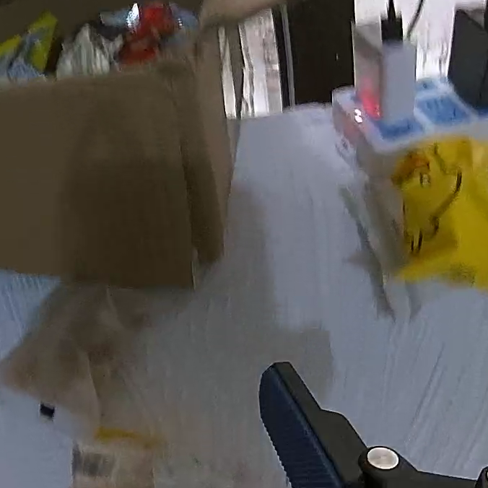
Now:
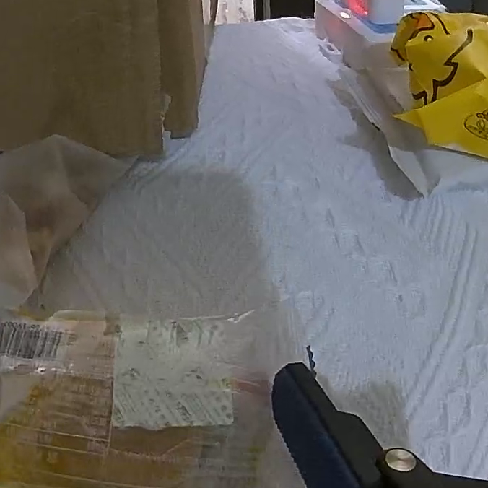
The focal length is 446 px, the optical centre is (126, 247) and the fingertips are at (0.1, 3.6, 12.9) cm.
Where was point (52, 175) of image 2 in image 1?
[105, 313]
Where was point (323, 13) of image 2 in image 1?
[339, 112]
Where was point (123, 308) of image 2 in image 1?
[162, 419]
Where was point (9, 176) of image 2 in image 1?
[72, 320]
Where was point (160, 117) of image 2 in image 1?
[191, 263]
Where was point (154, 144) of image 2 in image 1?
[185, 280]
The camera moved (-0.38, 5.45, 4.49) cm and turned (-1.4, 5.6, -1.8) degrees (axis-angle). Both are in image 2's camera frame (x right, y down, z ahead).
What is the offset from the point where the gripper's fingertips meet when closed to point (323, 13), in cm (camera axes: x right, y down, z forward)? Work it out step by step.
Same point in image 1: (339, 112)
Lens distortion: too large to triangulate
Depth by eye: about 23.9 cm
Right of the camera: about 12.8 cm
Down from the camera: about -15.2 cm
Offset = (right, down, depth) - fingertips = (12.8, -15.2, 23.9) - (0.1, 3.6, 12.9) = (12.7, -18.8, 11.0) cm
Between the fingers? no
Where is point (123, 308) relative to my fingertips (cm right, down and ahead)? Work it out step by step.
Same point in image 1: (162, 419)
Lens distortion: too large to triangulate
Depth by eye: about 15.3 cm
Right of the camera = (x - centre x) * depth / focal length = (123 - 126) * 15.3 / 446 = -0.1 cm
Down from the camera = (y - centre y) * depth / focal length = (308 - 247) * 15.3 / 446 = 2.1 cm
Offset = (right, down, depth) - fingertips = (-0.1, 2.1, 15.3) - (0.1, 3.6, 12.9) = (-0.2, -1.5, 2.4) cm
Between the fingers? no
